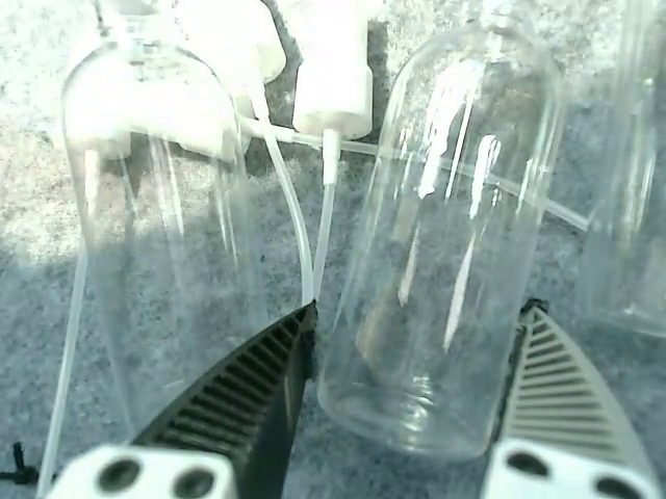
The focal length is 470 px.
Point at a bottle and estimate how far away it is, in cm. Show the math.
Position in the image: (414, 366)
Edges: (365, 204), (535, 242)
Size in pixels = sqrt((535 - 365)^2 + (242 - 204)^2) = 174 px
Physical size ≈ 4.9 cm
Depth = focal length * physical size / size in pixels = 470 * 4.9 / 174 = 13.2 cm
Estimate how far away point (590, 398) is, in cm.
8.5
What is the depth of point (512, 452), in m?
0.072
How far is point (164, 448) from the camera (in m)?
0.079
